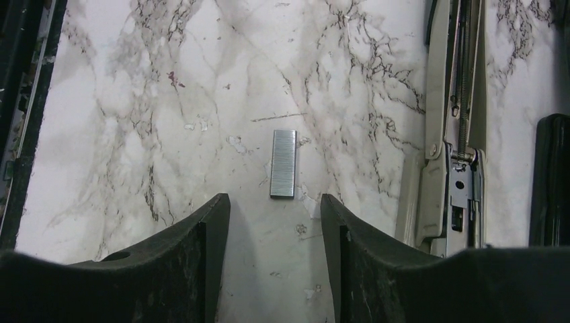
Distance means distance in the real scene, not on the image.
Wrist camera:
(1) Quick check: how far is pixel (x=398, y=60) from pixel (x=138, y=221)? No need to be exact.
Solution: I get 178 millimetres.
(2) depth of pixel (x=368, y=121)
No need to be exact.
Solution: It's roughly 170 millimetres from the lens.
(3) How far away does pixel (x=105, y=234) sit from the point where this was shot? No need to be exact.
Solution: I'd say 149 millimetres.
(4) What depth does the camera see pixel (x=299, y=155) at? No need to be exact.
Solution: Somewhere near 163 millimetres.
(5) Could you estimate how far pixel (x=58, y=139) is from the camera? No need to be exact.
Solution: Somewhere near 164 millimetres.
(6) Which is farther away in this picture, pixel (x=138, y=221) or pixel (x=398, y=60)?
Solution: Pixel (x=398, y=60) is the more distant one.
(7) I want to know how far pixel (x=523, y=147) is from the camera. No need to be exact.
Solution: Close to 166 millimetres.
